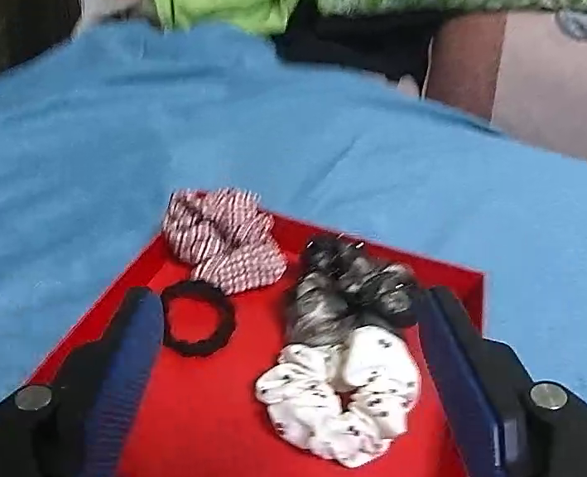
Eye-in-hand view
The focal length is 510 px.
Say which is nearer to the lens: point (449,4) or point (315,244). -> point (315,244)
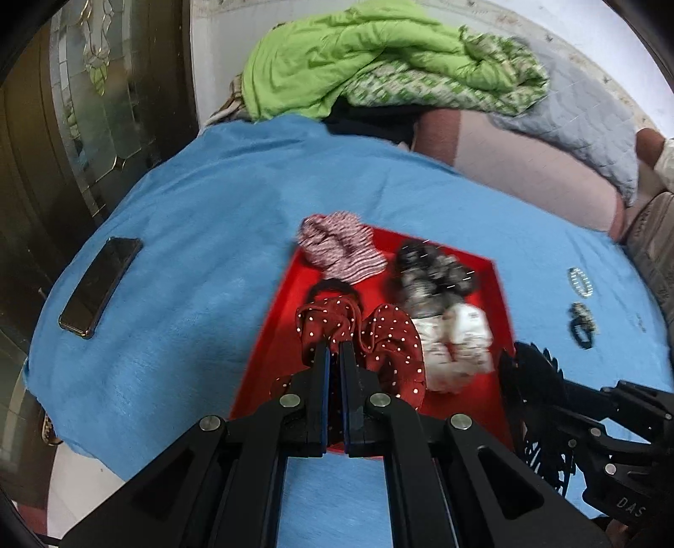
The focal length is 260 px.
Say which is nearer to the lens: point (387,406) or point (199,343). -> point (387,406)
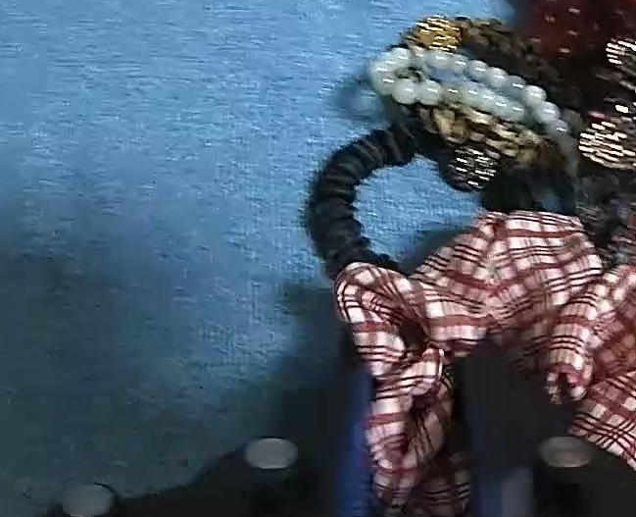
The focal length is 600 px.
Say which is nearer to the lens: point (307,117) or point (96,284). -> point (96,284)
